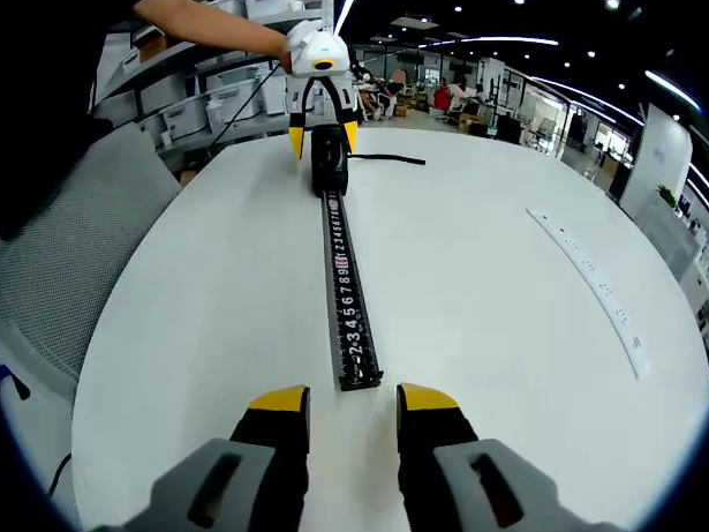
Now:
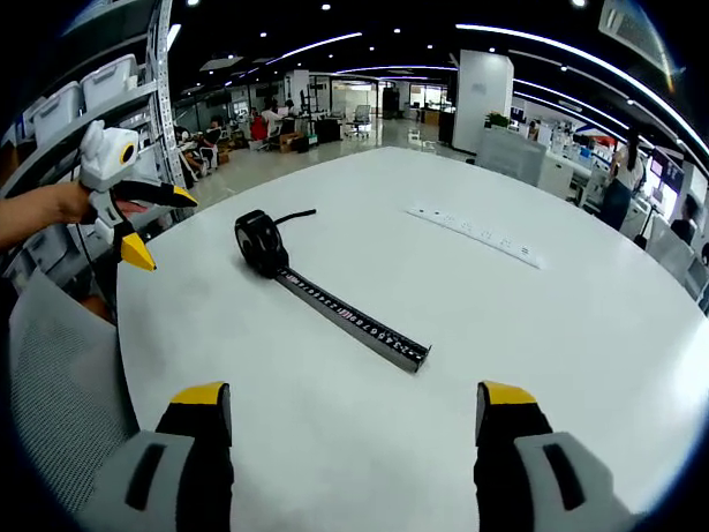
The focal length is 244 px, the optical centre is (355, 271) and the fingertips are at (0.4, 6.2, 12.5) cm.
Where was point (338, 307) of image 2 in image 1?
[342, 251]
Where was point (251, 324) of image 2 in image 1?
[266, 230]
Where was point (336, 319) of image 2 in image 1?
[328, 262]
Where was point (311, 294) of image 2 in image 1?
[332, 226]
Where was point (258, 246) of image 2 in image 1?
[318, 158]
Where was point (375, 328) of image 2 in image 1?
[352, 297]
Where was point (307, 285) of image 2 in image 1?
[339, 216]
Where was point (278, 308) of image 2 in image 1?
[298, 227]
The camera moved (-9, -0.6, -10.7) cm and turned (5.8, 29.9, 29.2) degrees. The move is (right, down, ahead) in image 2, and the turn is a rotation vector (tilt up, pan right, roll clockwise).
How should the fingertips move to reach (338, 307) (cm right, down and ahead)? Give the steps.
Match in image 1: (342, 251)
Lens distortion: small
Without the rotation = (342, 251) rotated by (-5.8, -29.9, -29.2) degrees = (200, 321)
Disparity in x = 200 − 338 = -138 px
Pixels from centre = 200 − 355 = -155 px
Depth = (focal length × move right − pixels from centre × move ahead) / disparity = (244 × (-9) − (-155) × (-10.7)) / (-138) = (-2196 − 1658.5) / (-138) = -3854.5 / (-138) = 27.9 cm
Right of the camera = (x − centre x) × depth / focal length = (338 − 355) × 27.9 / 244 = -1.9 cm
Down from the camera = (y − centre y) × depth / focal length = (307 − 271) × 27.9 / 244 = 4.1 cm
Offset = (right, down, depth) − fingertips = (-1.9, 4.1, 27.9) − (0.4, 6.2, 12.5) = (-2.3, -2.1, 15.4) cm
Would the fingertips close on that exact spot? no
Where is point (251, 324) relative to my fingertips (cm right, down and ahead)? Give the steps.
Match in image 1: (266, 230)
Lens distortion: small
Without the rotation = (266, 230) rotated by (-5.8, -29.9, -29.2) degrees = (64, 355)
Disparity in x = 64 − 251 = -187 px
Pixels from centre = 64 − 355 = -291 px
Depth = (focal length × move right − pixels from centre × move ahead) / disparity = (244 × (-9) − (-291) × (-10.7)) / (-187) = (-2196 − 3113.7) / (-187) = -5309.7 / (-187) = 28.4 cm
Right of the camera ≈ -13.1 cm
Down from the camera ≈ 6.7 cm
Offset = (right, down, depth) − fingertips = (-13.1, 6.7, 28.4) − (0.4, 6.2, 12.5) = (-13.5, 0.5, 15.9) cm
Would the fingertips close on that exact spot? no
